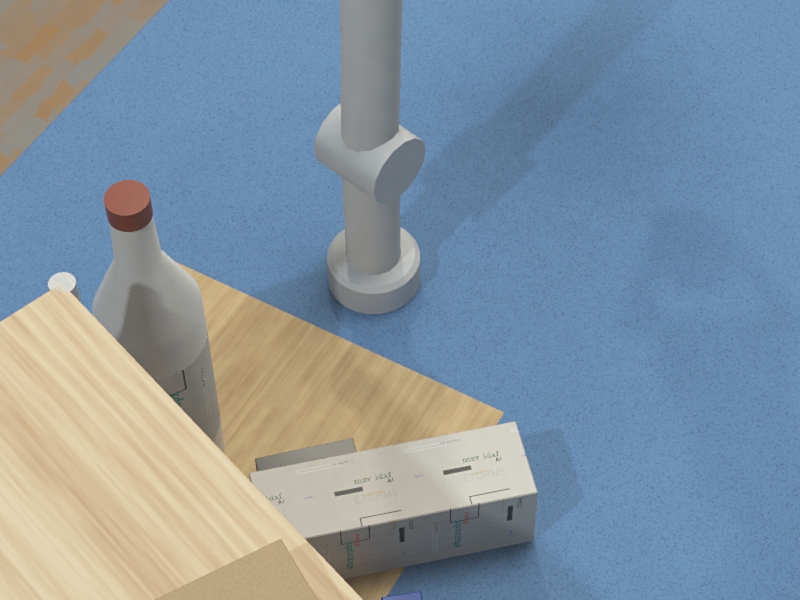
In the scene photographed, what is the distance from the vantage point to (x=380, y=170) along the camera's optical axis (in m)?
1.442

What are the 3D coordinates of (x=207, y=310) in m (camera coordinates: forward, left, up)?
(1.590, 0.155, -0.008)

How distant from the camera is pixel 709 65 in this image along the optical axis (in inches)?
68.77

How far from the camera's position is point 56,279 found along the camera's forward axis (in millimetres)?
1223

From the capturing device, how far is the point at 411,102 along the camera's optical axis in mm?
1724

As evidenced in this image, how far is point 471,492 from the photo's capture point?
1.404m

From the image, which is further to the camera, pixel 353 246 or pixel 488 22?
pixel 488 22

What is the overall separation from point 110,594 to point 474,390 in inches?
20.02

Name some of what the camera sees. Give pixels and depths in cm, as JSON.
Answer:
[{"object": "box", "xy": [409, 500], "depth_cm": 140.0}]

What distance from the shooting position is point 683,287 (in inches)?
62.94

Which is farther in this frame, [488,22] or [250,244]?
[488,22]

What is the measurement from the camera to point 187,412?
1412mm

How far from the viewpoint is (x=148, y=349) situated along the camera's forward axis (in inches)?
52.73

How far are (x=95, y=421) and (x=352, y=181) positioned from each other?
0.376 metres

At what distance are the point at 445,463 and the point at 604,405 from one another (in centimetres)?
17.2

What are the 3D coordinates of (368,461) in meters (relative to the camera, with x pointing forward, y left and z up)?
(1.420, 0.023, -0.116)

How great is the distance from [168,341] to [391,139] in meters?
0.236
